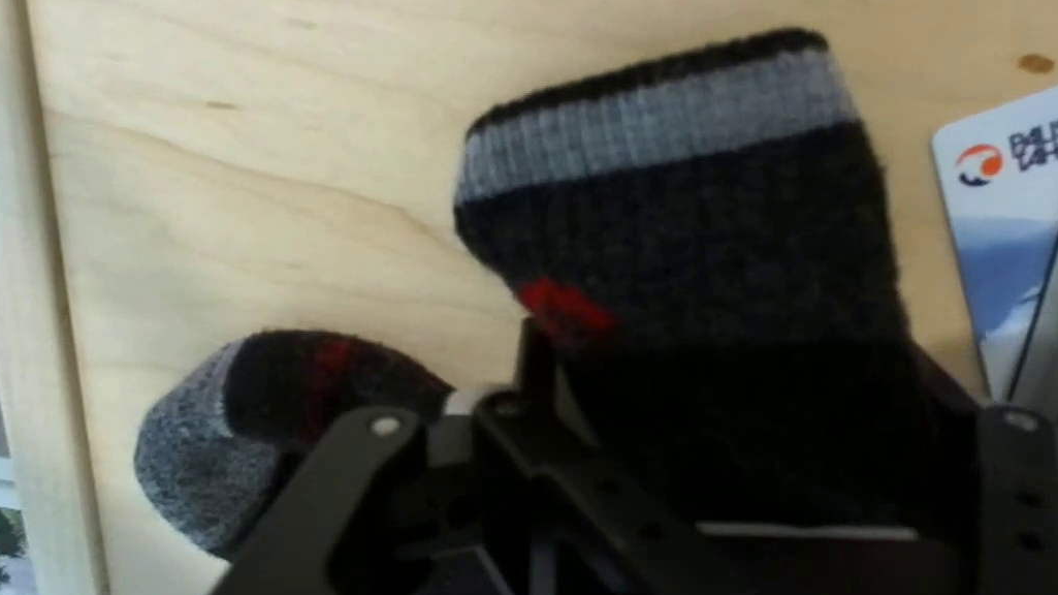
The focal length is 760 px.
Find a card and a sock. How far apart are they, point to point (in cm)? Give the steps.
Card: pixel (1010, 150), depth: about 15.1 cm
Sock: pixel (670, 212), depth: about 11.9 cm
Difference across the image: about 7.3 cm
Depth difference = 15.1 - 11.9 = 3.2 cm
Straight-line distance = sqrt(difference across the image^2 + depth difference^2) = sqrt(7.3^2 + 3.2^2) = 8.0 cm
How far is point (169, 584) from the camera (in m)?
0.218
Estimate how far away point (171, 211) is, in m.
0.165
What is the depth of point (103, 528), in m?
0.209
